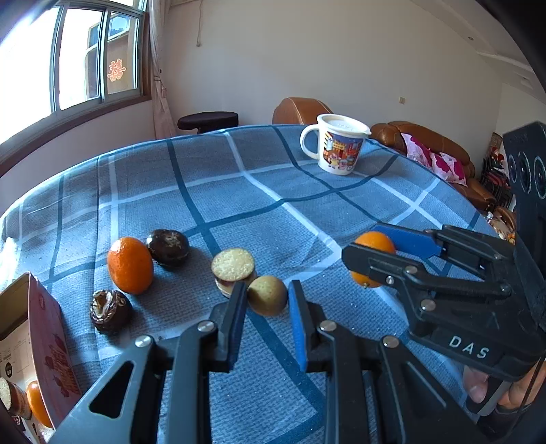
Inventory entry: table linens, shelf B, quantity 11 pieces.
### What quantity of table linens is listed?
The entry lists 11 pieces of table linens.

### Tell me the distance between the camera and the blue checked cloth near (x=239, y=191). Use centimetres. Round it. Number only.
29

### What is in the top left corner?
It is a window.

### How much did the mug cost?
Can't tell from the photo.

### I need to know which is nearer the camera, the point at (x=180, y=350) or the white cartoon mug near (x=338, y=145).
point at (x=180, y=350)

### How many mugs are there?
Just one.

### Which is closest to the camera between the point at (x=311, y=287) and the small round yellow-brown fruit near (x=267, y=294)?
small round yellow-brown fruit near (x=267, y=294)

